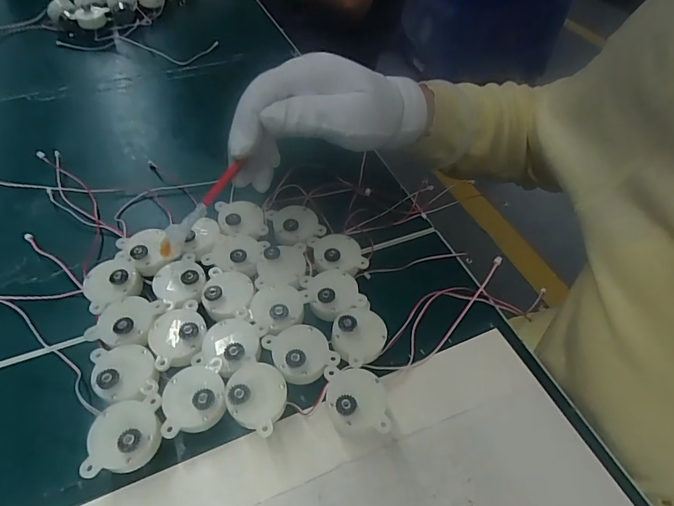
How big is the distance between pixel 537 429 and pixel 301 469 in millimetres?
135

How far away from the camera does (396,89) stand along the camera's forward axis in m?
0.301

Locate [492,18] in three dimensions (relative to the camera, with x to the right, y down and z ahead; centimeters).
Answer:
(57.1, -86.0, 160.6)

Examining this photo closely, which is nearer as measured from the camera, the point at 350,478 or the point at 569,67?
the point at 350,478

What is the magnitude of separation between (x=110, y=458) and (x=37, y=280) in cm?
15.6

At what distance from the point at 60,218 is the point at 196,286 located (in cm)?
14.9

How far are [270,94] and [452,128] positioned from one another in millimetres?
157

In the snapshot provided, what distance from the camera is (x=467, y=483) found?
0.229 metres

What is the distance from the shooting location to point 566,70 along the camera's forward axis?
6.614 ft

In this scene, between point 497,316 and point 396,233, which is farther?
point 396,233

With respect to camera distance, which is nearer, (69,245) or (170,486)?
(170,486)

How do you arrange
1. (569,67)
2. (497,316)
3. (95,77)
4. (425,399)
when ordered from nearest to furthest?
(425,399), (497,316), (95,77), (569,67)

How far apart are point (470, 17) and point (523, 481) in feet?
5.530

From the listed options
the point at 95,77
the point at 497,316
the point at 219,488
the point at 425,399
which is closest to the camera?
the point at 219,488

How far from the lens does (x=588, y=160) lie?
0.284 metres

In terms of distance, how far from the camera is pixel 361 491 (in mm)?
227

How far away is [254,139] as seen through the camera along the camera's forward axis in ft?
0.820

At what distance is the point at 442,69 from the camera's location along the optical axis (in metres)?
1.782

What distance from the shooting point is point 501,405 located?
0.257m

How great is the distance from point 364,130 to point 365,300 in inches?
4.19

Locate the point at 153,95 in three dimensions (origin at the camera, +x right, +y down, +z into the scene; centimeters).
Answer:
(-19.2, -16.5, 45.8)

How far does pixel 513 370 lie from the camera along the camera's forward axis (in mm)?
271

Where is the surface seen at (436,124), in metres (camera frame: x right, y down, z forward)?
(0.076, -0.098, 0.334)
